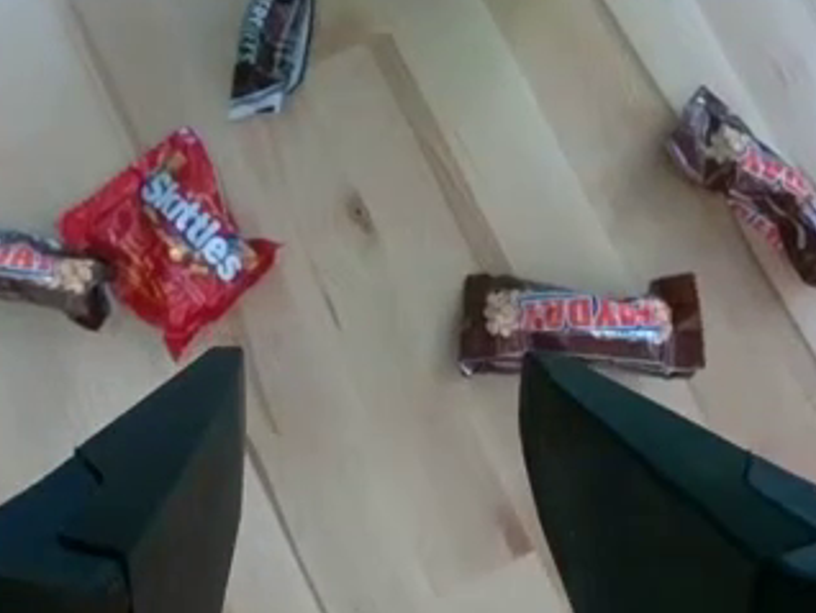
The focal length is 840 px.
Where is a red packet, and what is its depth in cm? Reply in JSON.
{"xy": [152, 224], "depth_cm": 33.8}
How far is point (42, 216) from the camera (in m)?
0.35
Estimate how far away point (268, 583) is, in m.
0.33
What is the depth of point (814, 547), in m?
0.06
